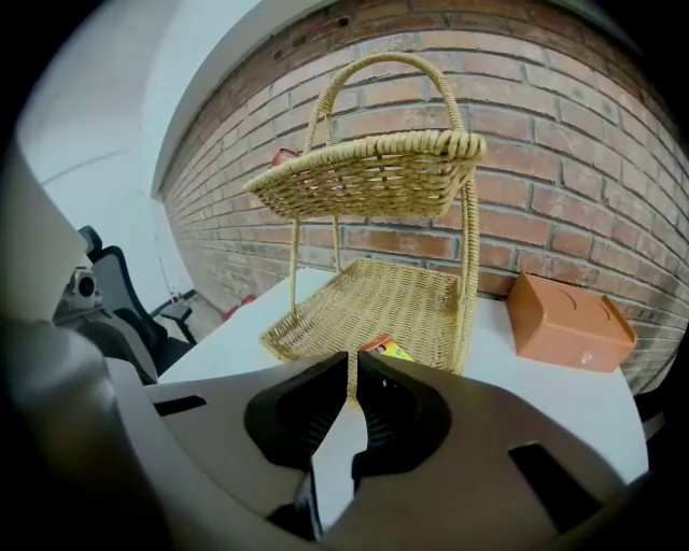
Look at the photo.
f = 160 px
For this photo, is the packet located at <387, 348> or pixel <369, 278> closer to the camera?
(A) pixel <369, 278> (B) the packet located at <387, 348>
(B) the packet located at <387, 348>
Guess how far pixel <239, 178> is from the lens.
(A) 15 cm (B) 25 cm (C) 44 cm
(C) 44 cm
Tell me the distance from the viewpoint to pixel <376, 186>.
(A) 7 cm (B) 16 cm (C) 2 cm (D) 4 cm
(A) 7 cm
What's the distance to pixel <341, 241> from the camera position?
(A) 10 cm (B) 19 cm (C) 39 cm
(C) 39 cm
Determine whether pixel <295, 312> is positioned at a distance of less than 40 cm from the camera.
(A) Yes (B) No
(A) Yes
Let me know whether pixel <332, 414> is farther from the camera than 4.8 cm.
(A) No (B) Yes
(B) Yes
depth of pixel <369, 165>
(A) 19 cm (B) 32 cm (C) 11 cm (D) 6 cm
(D) 6 cm
